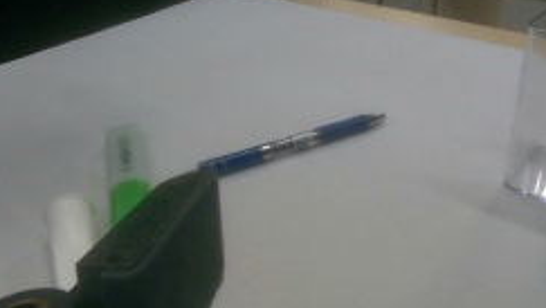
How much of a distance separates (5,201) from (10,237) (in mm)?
40

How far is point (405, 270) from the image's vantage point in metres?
0.243

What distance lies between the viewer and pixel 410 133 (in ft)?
1.139

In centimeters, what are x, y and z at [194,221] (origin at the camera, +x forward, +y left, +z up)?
(8.4, 1.3, -1.1)

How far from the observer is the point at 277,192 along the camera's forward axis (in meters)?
0.311

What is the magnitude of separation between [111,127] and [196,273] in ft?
1.132

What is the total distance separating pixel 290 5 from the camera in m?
0.617

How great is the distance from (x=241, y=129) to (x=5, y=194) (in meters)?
0.161

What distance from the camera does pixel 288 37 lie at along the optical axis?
1.736ft

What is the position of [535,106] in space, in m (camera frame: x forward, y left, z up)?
(0.245, -0.141, 0.026)

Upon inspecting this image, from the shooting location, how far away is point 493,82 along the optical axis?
39.9cm

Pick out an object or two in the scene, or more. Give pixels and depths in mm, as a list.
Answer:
- pen (293, 145): 342 mm

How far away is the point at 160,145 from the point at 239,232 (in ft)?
0.400

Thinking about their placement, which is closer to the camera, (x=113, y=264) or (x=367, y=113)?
(x=113, y=264)

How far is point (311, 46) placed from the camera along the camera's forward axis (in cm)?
50.4

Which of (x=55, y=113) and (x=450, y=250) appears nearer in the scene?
(x=450, y=250)

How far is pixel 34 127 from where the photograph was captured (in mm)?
422

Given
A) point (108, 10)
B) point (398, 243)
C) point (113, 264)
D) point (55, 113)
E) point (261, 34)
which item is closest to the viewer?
point (113, 264)
